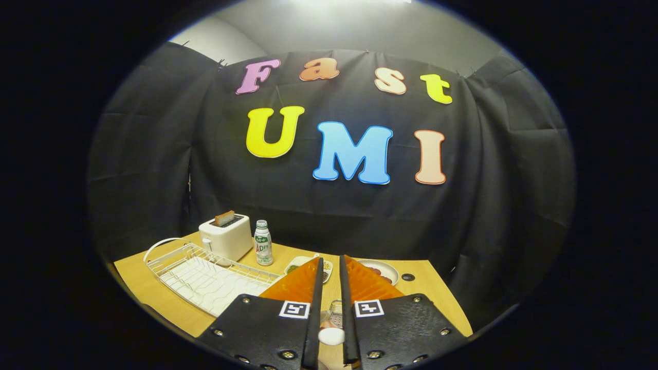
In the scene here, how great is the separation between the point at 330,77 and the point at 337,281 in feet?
3.544

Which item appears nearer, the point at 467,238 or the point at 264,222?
the point at 264,222

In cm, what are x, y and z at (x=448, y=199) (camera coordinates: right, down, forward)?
(58.0, 4.3, 71.8)

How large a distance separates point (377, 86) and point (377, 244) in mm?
943

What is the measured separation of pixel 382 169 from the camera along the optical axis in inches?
29.26

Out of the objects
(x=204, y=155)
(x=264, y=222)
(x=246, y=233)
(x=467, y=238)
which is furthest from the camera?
(x=204, y=155)

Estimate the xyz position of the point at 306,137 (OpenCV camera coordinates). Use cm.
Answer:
(-12.9, -29.3, 74.9)

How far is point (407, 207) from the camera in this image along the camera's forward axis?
2.454ft

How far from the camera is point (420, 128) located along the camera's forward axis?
70.6 centimetres

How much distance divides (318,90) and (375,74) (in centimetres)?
33.9

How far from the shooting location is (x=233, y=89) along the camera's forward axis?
28.70 inches

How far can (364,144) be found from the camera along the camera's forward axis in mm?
737

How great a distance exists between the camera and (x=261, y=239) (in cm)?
51.6

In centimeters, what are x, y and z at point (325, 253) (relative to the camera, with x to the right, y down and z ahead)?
(-4.4, 35.2, 79.3)

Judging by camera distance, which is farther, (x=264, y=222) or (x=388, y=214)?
(x=388, y=214)

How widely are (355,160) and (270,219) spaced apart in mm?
532

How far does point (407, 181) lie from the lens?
0.738 metres

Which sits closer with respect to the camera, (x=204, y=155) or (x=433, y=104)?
(x=433, y=104)

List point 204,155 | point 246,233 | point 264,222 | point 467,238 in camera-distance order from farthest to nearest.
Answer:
point 204,155
point 467,238
point 246,233
point 264,222

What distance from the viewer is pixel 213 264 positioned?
1.378ft

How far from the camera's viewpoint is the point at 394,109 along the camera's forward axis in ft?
2.327

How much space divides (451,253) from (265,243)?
0.957m

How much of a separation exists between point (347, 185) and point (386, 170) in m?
0.198
